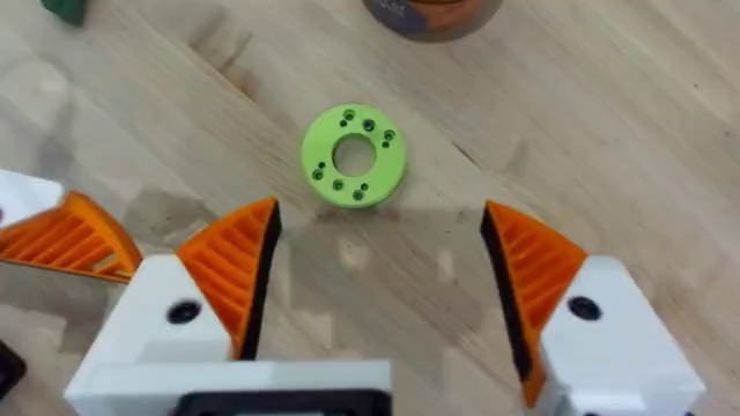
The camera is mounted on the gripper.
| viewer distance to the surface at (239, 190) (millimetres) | 369 |
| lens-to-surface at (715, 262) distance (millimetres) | 389 |
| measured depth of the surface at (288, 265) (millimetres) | 368 |
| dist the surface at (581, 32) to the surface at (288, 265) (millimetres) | 344 |
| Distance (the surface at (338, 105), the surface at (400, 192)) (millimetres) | 96 |
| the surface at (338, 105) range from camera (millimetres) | 379 |
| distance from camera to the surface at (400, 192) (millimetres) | 377 |
